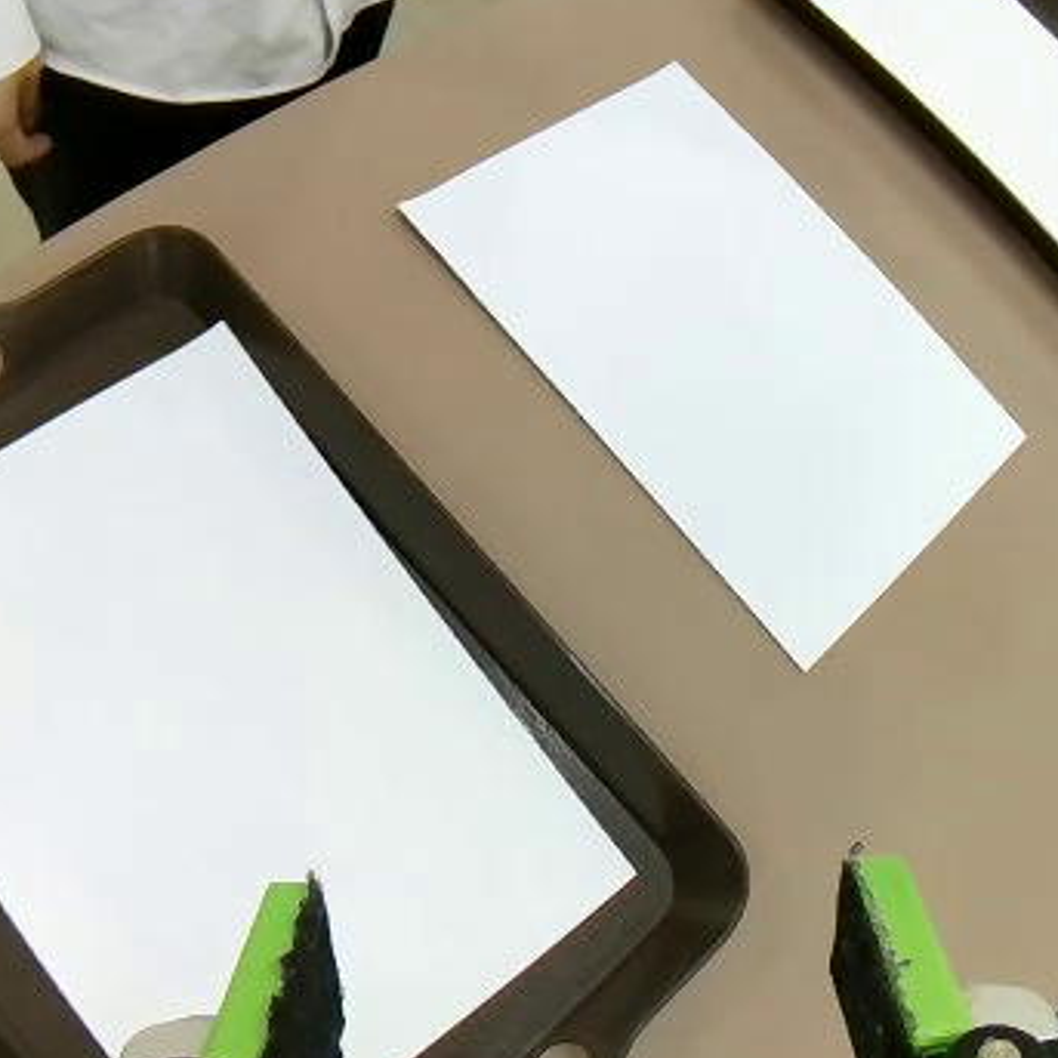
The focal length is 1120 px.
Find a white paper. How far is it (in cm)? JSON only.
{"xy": [729, 343], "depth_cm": 54.9}
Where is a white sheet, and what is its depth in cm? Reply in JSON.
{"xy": [936, 20], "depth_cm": 68.7}
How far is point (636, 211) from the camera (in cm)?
56.2
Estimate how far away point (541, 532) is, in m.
0.489
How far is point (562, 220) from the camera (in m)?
0.549
